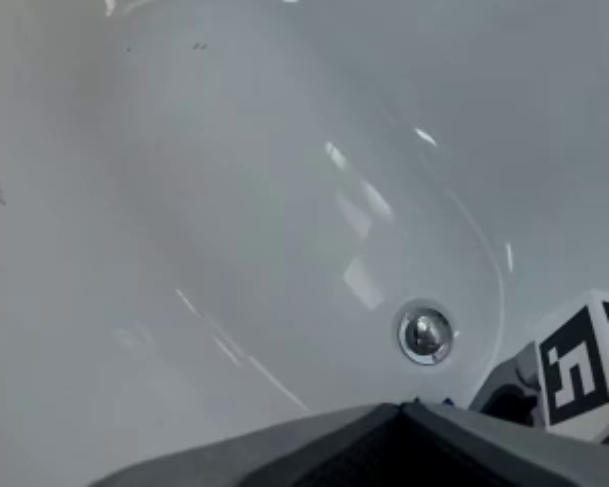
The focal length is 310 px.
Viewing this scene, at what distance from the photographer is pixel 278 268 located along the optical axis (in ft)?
1.216

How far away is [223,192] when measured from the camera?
40.1cm

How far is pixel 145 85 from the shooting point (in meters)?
0.455

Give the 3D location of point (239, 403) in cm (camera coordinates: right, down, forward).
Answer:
(-7.8, 17.4, 32.9)

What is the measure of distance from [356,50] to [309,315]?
37.2 cm

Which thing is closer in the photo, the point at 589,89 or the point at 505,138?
the point at 589,89

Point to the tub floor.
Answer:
[237, 148]

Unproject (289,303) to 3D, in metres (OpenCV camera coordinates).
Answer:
(-0.019, 0.068, 0.359)

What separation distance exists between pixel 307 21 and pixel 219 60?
0.482 feet

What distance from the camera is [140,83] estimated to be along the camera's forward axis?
0.456m

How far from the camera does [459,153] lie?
1.154 feet

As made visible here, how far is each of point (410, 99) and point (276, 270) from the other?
0.281 m

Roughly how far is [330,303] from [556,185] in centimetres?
30.2

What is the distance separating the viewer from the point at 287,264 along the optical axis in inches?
14.62

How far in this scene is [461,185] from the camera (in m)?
0.355

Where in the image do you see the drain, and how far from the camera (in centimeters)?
(424,335), 33.8 centimeters

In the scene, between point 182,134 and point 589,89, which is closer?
point 589,89

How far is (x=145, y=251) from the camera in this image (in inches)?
15.08
